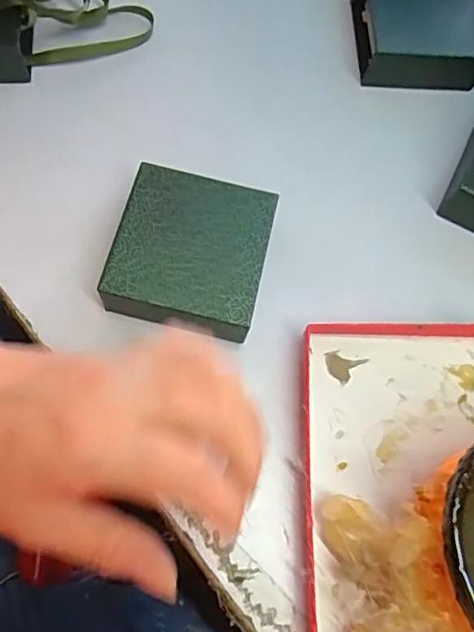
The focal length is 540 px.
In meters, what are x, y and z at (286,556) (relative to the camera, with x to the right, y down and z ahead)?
(0.027, 0.131, 0.308)

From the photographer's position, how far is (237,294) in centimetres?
31.5

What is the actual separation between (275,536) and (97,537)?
0.131 m

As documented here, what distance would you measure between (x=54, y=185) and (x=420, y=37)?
1.096 ft

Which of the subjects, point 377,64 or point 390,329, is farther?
point 377,64

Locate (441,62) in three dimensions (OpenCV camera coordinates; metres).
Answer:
(0.154, -0.190, 0.401)

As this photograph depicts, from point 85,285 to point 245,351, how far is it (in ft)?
0.360

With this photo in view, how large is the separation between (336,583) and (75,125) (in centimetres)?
37.5

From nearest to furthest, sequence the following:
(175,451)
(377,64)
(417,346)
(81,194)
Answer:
(175,451) → (417,346) → (377,64) → (81,194)

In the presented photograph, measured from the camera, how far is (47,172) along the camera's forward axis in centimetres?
48.0

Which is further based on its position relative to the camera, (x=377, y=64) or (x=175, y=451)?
(x=377, y=64)

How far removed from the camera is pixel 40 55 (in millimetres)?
389

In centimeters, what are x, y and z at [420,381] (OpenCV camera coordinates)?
(11.1, 3.9, 33.7)

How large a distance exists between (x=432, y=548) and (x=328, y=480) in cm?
7.0

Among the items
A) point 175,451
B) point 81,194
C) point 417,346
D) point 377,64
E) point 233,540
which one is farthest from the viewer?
point 81,194

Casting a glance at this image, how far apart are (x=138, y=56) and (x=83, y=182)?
13.2cm

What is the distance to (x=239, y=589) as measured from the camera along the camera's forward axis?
30.0cm

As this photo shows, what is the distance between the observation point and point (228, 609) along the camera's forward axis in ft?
0.978

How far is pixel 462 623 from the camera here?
0.259 meters

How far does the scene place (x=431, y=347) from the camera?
0.342m

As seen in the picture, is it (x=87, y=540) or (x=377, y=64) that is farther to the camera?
(x=377, y=64)

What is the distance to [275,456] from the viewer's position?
12.83 inches

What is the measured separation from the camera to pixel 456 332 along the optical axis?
33.7 centimetres
